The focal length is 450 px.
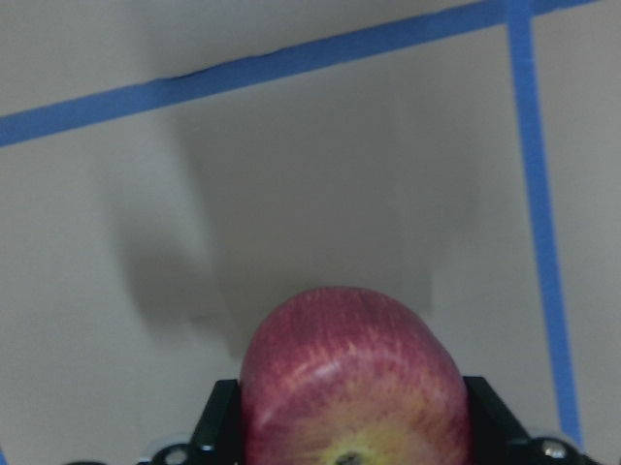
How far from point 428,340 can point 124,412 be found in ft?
0.406

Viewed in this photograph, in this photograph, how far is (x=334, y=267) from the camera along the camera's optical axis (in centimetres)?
17.9

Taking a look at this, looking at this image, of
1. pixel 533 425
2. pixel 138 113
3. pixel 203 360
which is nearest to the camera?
pixel 138 113

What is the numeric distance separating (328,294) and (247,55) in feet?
0.294

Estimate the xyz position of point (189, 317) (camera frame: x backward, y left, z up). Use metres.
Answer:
(-0.175, 0.048, -0.032)

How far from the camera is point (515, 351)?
0.195 m

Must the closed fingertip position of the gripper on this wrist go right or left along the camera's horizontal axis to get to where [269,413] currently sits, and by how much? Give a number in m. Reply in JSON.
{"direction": "left", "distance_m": 0.025}

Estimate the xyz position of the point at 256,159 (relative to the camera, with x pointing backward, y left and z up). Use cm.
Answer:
(-16.7, 2.1, 2.8)

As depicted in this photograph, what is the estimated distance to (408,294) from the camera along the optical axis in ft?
0.605

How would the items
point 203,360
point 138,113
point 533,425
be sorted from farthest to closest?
point 533,425 → point 203,360 → point 138,113

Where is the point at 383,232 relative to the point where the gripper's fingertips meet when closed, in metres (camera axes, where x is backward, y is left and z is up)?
(-0.018, -0.016, 0.058)

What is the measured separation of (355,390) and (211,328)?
0.244 feet

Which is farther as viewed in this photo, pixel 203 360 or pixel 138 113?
pixel 203 360

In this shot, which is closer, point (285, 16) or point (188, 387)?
point (285, 16)

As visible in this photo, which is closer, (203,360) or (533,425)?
(203,360)

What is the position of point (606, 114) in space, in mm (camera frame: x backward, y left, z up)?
(-181, -118, 48)

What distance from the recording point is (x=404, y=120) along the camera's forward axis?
0.172m

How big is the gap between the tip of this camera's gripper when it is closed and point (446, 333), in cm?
5.5

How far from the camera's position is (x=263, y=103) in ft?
0.539

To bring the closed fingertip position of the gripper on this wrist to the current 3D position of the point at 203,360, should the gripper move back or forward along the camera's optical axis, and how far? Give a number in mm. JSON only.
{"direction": "forward", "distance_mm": 19}

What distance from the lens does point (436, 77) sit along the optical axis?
17.0 cm

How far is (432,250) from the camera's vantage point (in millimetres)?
182

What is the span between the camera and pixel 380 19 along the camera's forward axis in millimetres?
164

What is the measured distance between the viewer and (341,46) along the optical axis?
164 mm

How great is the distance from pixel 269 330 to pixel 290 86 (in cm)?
8.8

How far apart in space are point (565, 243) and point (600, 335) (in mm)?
47

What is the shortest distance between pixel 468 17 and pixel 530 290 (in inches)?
4.42
